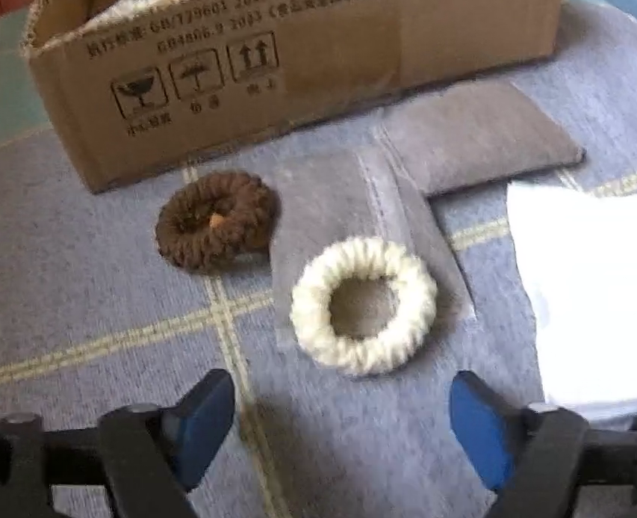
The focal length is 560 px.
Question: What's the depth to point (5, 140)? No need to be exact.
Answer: 28 centimetres

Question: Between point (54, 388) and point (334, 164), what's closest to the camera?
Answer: point (54, 388)

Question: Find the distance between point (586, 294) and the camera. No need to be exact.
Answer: 18 centimetres

